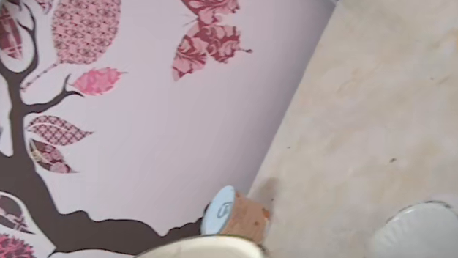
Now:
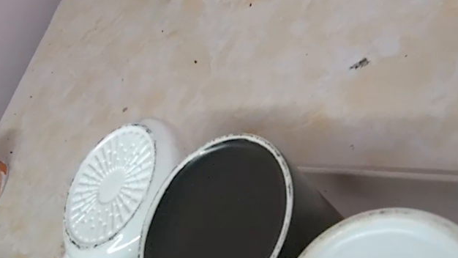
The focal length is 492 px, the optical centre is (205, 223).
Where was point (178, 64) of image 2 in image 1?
[454, 113]
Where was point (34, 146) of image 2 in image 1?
[296, 195]
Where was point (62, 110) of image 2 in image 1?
[323, 161]
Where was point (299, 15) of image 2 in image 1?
out of view
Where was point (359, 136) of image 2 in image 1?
out of view
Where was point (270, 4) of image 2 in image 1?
out of view
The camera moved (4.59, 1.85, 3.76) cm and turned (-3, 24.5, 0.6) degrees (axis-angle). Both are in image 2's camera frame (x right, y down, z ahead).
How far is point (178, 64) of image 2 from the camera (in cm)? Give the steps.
In image 1: (454, 113)
Lens distortion: small, but non-square pixels can throw off triangulation
Depth by eye ≈ 45.6 cm
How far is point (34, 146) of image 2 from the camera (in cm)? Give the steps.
In image 1: (296, 195)
Lens distortion: small, but non-square pixels can throw off triangulation
Depth by eye ≈ 58.2 cm
